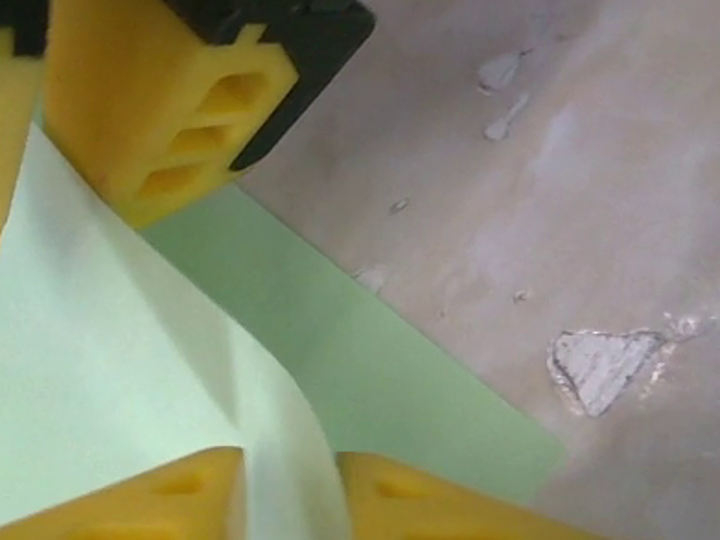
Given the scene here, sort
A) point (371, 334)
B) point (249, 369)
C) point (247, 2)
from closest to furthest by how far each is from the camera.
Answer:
1. point (247, 2)
2. point (249, 369)
3. point (371, 334)

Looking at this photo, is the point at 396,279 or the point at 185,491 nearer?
the point at 185,491

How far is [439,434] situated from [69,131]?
0.081 metres

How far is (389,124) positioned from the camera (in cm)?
14.6

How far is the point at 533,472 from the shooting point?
12.2 centimetres

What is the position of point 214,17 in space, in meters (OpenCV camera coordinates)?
(-0.017, -0.029, 0.080)

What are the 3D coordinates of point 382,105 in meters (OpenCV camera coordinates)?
(0.004, -0.034, 0.148)

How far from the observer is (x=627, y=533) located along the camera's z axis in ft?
0.380

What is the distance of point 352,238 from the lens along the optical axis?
0.143m

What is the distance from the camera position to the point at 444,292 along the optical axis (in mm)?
134

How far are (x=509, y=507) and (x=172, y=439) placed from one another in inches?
2.74

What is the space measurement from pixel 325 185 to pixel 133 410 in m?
0.058

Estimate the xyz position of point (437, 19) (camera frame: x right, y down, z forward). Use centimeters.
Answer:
(1.6, -5.1, 14.8)

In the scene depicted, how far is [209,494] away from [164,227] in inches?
3.64

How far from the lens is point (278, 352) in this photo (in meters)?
0.143

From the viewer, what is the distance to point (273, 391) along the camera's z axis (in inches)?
4.32

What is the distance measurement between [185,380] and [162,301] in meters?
0.014

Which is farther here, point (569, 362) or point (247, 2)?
point (569, 362)

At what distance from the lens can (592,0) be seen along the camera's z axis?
137mm

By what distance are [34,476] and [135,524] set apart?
0.091 metres

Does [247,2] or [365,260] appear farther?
[365,260]

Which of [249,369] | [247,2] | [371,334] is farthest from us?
[371,334]

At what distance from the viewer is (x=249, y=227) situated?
15.2 cm
